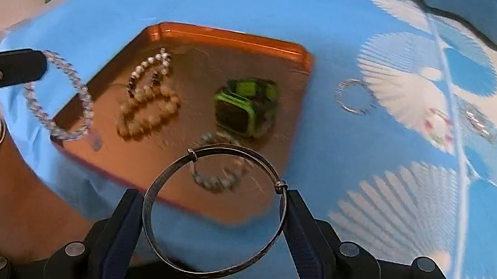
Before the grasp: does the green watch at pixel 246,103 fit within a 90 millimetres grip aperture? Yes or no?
Yes

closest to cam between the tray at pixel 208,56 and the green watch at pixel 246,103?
green watch

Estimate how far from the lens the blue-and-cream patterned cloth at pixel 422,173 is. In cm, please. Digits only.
22.2

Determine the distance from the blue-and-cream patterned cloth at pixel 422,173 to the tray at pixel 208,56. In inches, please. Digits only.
11.6

